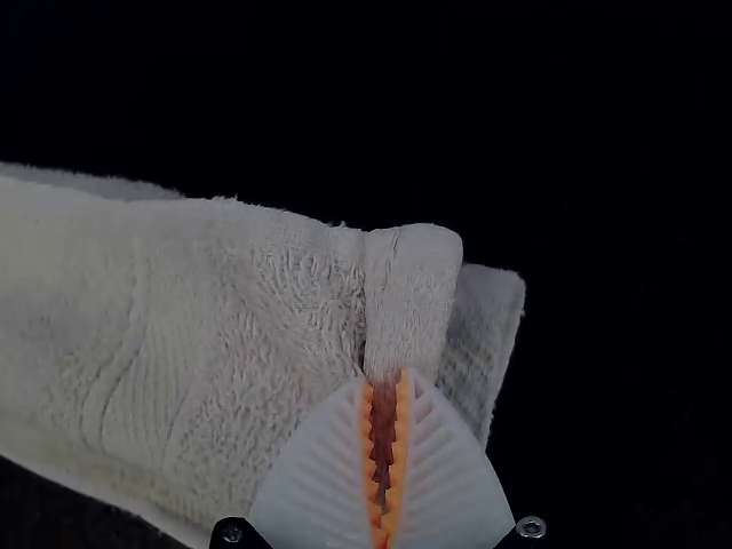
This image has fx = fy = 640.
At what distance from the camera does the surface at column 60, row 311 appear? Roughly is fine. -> Around 0.16 meters
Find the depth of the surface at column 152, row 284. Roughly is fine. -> Around 0.15 meters
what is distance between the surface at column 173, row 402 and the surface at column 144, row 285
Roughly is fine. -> Around 0.03 meters
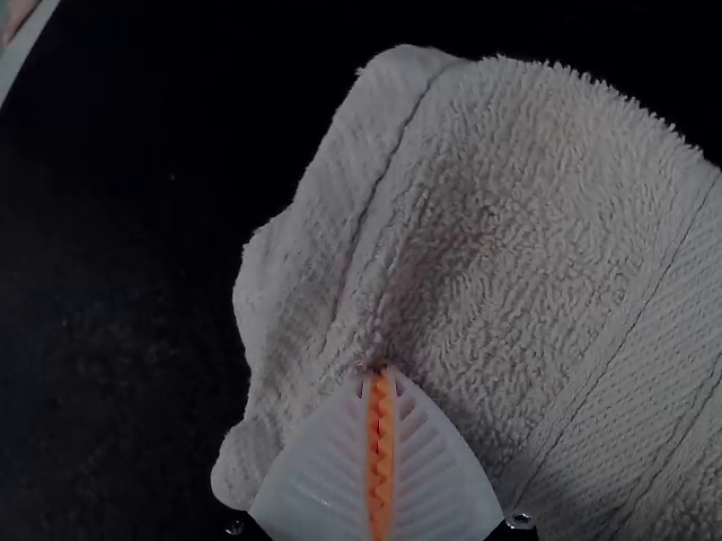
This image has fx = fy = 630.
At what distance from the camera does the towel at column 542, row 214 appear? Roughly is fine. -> Around 0.14 meters
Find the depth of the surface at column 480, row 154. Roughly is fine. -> Around 0.14 meters
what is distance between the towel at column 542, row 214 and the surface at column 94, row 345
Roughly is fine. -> Around 0.18 meters
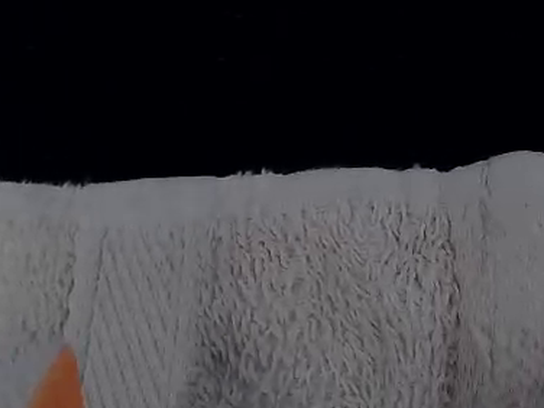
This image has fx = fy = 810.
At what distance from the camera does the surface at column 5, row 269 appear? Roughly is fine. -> Around 0.15 meters
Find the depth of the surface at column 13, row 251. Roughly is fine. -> Around 0.15 meters
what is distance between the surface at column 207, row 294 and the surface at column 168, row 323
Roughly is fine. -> Around 0.01 meters
